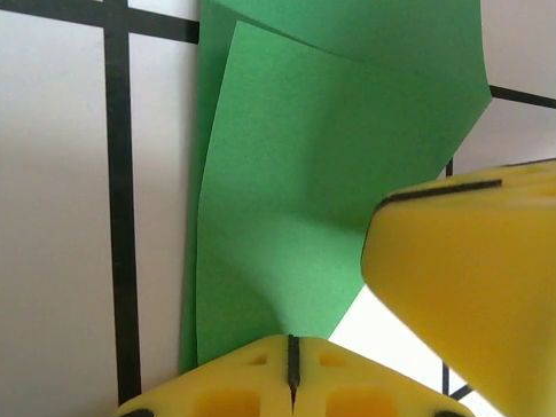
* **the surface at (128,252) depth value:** 75 mm
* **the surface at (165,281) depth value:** 79 mm
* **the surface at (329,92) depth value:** 100 mm
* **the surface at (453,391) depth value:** 147 mm
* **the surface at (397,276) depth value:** 76 mm
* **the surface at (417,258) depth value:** 73 mm
